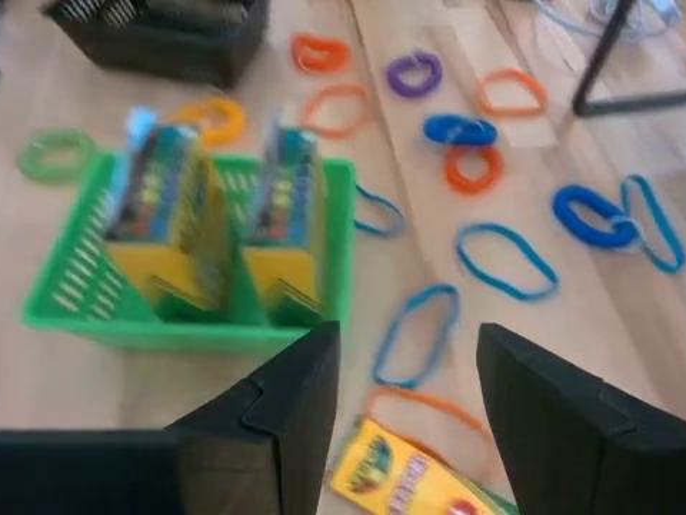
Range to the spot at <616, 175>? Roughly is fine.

The camera is 13 in from the spot at <616, 175>.

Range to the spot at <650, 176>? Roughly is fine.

The camera is 13 in from the spot at <650, 176>.

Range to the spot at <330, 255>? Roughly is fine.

The camera is 10 in from the spot at <330, 255>.

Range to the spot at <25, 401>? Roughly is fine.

The camera is 10 in from the spot at <25, 401>.

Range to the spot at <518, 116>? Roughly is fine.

The camera is 15 in from the spot at <518, 116>.

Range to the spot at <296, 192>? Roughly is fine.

The camera is 8 in from the spot at <296, 192>.

